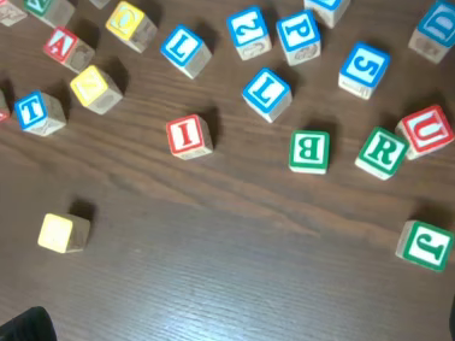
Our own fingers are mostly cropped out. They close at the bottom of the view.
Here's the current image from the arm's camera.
| measured fingertip distance to the green-framed block at pixel (308, 156) (centimetres) | 23 |
| gripper centering move for the yellow block at pixel (126, 18) (centimetres; count left and up as positive) | +11, +6 |
| remaining fingertip advance to the yellow block at pixel (126, 18) (centimetres) | 32 |
